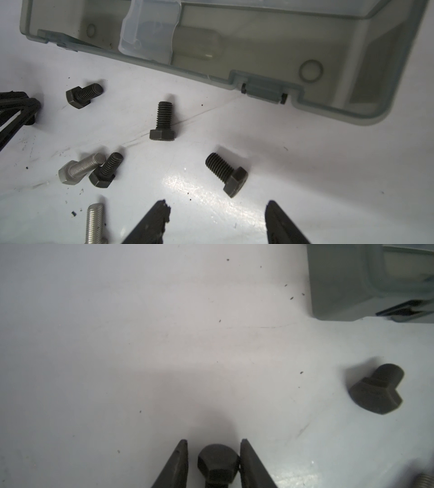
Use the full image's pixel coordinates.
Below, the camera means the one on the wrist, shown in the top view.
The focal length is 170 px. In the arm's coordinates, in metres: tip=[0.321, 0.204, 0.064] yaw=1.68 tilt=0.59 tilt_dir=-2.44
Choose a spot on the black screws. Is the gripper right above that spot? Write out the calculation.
Black screws: at (162, 121)
Spot straight below the gripper: (227, 187)
Error right in the image ≈ -0.062 m
Error up in the image ≈ 0.046 m
Image right, in the arm's axes = (cos(yaw), sin(yaw)) = (cos(1.68), sin(1.68)) = (-0.109, 0.994)
Image up, in the arm's axes = (-sin(yaw), cos(yaw)) = (-0.994, -0.109)
Move = error right * image right + error up * image up = -0.062 * (-0.109, 0.994) + 0.046 * (-0.994, -0.109) = (-0.039, -0.067) m
Goal = tip + move = (0.321, 0.204) + (-0.039, -0.067) = (0.282, 0.137) m
Distance to move = sqrt((-0.039)^2 + (-0.067)^2) = 0.078 m
Lined up (within 0.02 m)? 0.078 >= 0.02, so no
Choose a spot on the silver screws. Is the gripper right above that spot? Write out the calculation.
Silver screws: at (93, 234)
Spot straight below the gripper: (227, 187)
Error right in the image ≈ -0.158 m
Error up in the image ≈ -0.073 m
Image right, in the arm's axes = (cos(yaw), sin(yaw)) = (cos(1.68), sin(1.68)) = (-0.109, 0.994)
Image up, in the arm's axes = (-sin(yaw), cos(yaw)) = (-0.994, -0.109)
Move = error right * image right + error up * image up = -0.158 * (-0.109, 0.994) + (-0.073) * (-0.994, -0.109) = (0.090, -0.149) m
Goal = tip + move = (0.321, 0.204) + (0.090, -0.149) = (0.411, 0.055) m
Distance to move = sqrt(0.090^2 + (-0.149)^2) = 0.174 m
Lined up (within 0.02 m)? 0.174 >= 0.02, so no
